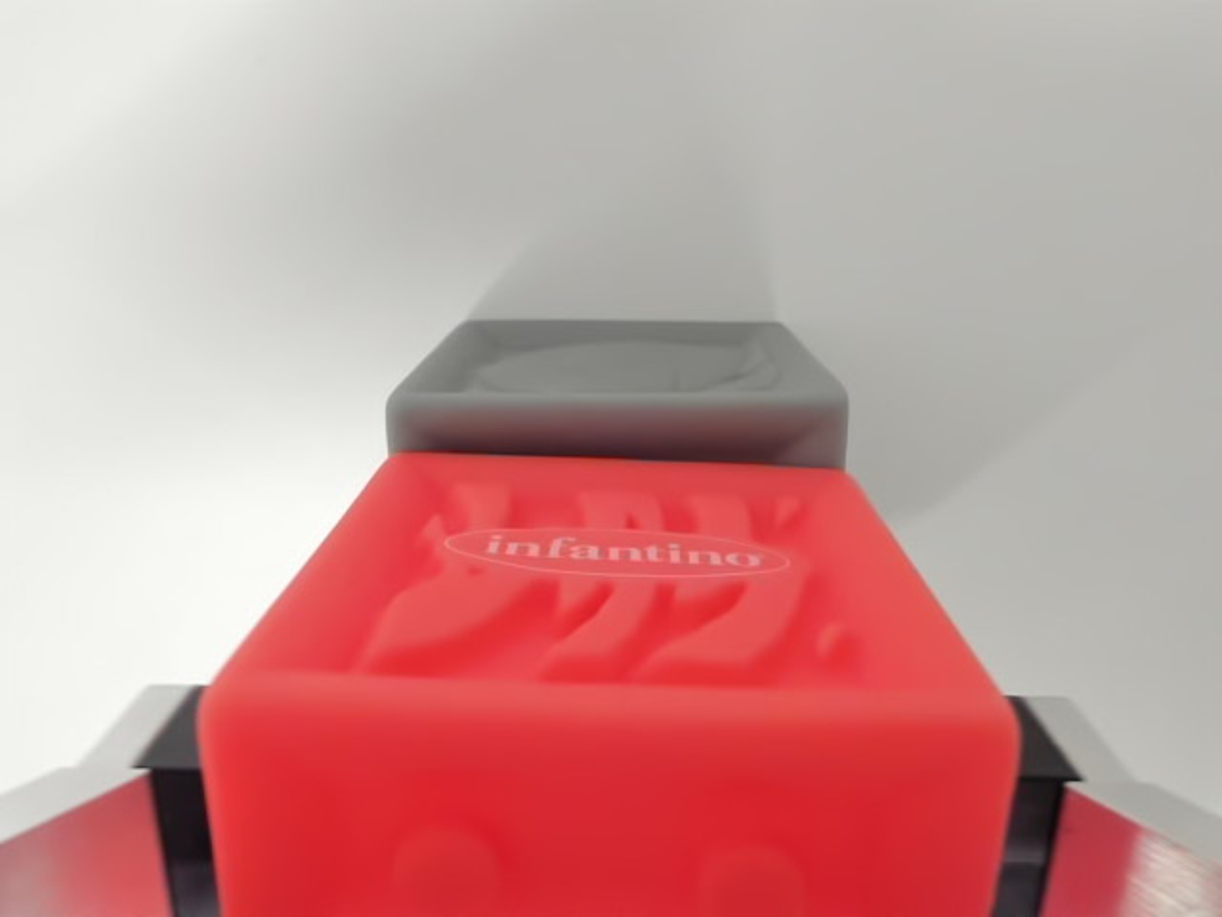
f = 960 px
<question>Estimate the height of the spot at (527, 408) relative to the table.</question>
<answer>5.2 cm</answer>
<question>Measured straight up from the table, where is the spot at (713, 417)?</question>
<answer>5.2 cm</answer>
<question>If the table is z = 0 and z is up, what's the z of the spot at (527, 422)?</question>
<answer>5.2 cm</answer>
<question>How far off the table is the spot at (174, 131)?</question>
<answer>0.0 cm</answer>
